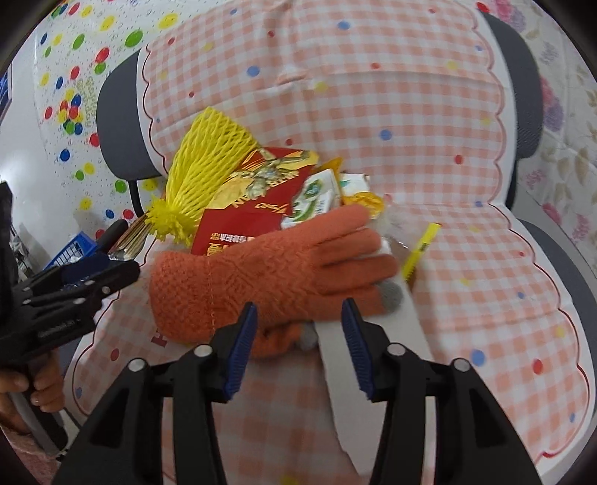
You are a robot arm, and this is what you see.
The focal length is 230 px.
Could you estimate how far the yellow wrapper at (422, 246) is from the camera?
[A] 18.7 centimeters
[B] 8.8 centimeters
[A]
Depth check: which is nearer the camera, the orange knitted glove at (269, 276) or the white paper strip at (356, 416)?
[A] the orange knitted glove
[B] the white paper strip
[B]
What's the distance to the point at (303, 315) from the camera position?
[A] 26.7 centimeters
[B] 14.5 centimeters
[C] 4.3 centimeters
[D] 7.9 centimeters
[B]
What distance is the point at (177, 406) from the camera at?
[A] 2.4 centimeters
[B] 4.8 centimeters
[C] 9.7 centimeters
[D] 1.2 centimeters
[B]
Which one is deeper in the image, the point at (246, 91) or the point at (430, 310)?
[A] the point at (246, 91)
[B] the point at (430, 310)
[A]
Which is closer to the camera if you compare the point at (215, 322) and the point at (293, 206)?
[A] the point at (293, 206)
[B] the point at (215, 322)
[B]
Report the depth value at the point at (357, 207).
[A] 16.6 centimeters
[B] 10.7 centimeters
[A]
